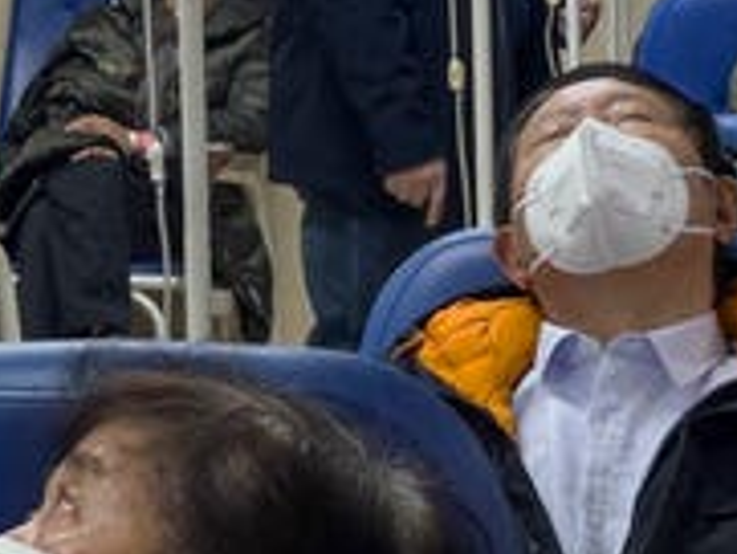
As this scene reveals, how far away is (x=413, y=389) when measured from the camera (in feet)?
7.74

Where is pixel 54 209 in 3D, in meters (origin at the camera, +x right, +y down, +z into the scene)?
(-0.57, -0.12, 7.82)

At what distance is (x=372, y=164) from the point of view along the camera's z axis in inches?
232

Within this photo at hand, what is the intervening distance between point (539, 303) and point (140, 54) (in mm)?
4597

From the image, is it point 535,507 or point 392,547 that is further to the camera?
point 535,507

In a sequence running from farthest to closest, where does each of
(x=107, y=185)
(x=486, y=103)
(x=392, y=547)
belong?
(x=107, y=185)
(x=486, y=103)
(x=392, y=547)

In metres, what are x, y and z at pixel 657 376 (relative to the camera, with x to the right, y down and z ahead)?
(0.22, 0.08, 3.28)

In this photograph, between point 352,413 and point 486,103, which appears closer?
point 352,413

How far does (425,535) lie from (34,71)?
598cm

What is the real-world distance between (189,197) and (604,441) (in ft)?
1.52

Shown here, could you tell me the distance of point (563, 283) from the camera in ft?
10.9

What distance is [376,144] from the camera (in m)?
5.82

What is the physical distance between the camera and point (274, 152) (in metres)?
5.99

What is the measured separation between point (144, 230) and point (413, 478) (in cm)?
582

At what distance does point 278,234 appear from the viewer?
30.9 ft

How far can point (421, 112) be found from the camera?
583cm

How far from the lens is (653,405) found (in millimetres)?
3269

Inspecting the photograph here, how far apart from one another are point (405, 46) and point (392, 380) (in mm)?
3503

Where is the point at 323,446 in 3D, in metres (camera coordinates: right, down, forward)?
(-0.02, 0.09, 2.20)

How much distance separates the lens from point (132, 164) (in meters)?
7.82

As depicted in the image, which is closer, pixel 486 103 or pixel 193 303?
pixel 193 303

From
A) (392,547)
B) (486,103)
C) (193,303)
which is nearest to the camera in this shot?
(392,547)

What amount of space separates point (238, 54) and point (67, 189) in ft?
1.89
